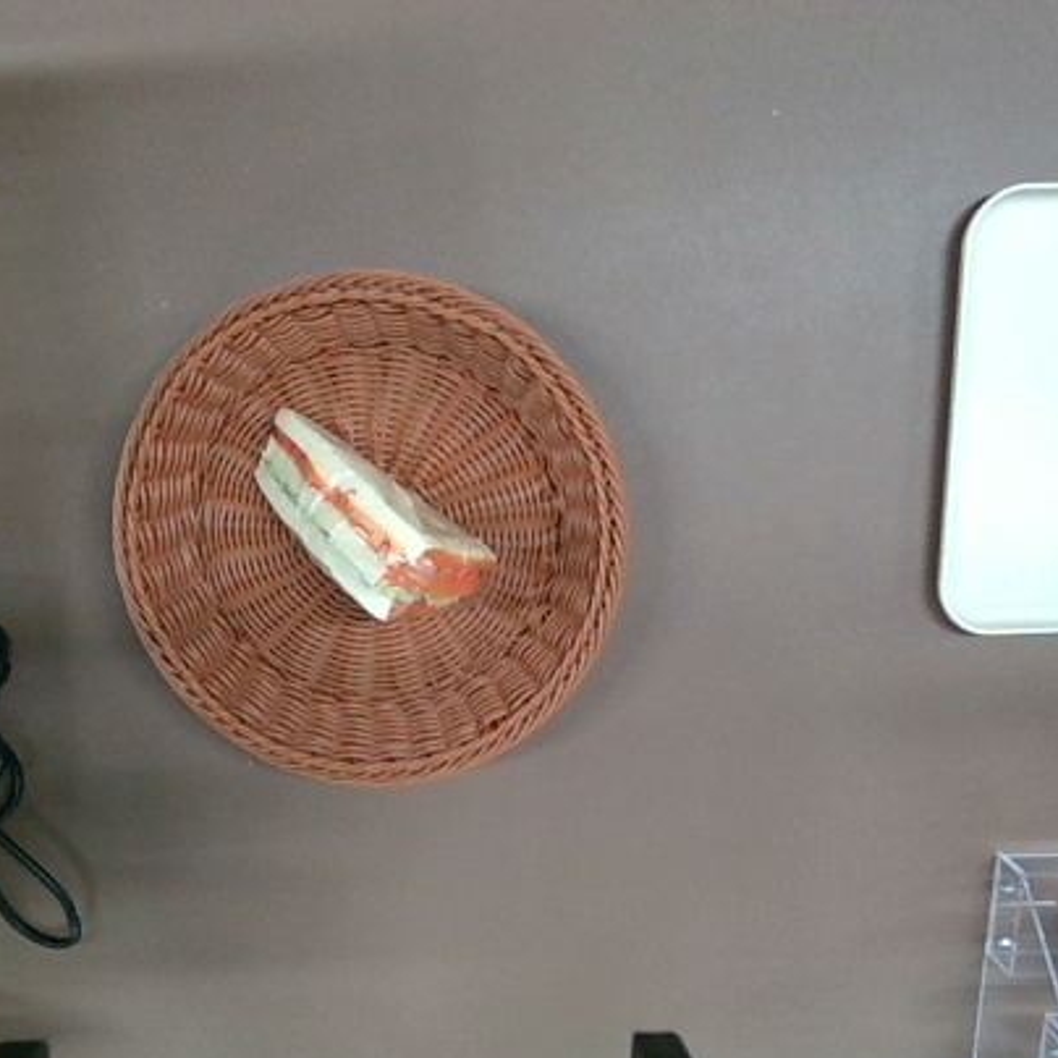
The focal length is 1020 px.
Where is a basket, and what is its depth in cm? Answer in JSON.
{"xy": [412, 367], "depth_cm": 59.1}
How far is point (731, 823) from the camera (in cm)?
68.0
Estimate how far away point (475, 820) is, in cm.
67.9
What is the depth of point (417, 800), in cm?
67.5
